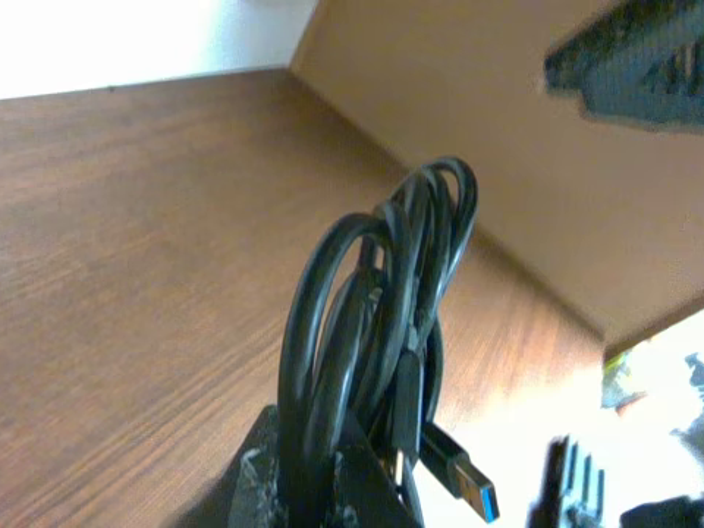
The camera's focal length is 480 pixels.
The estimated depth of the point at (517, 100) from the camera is 81.6 cm.
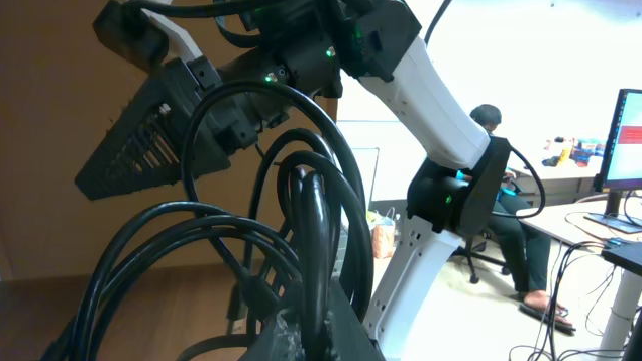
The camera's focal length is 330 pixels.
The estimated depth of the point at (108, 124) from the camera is 78.0 cm.
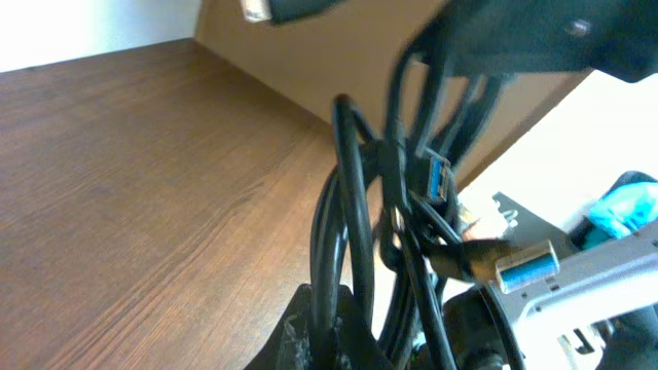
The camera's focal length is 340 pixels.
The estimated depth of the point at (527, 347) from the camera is 35.9 cm.
